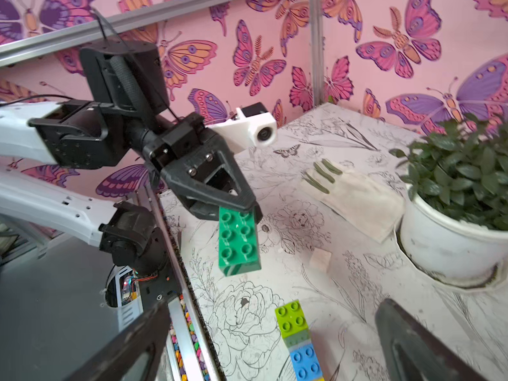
Q1. Is the round white plastic plant pot at (456,250) on the gripper's right or left side?
[1] right
[2] left
A1. [1] right

Q2. distance camera the round white plastic plant pot at (456,250)
[1] 472mm
[2] 300mm
[3] 1167mm
[4] 742mm
A2. [2] 300mm

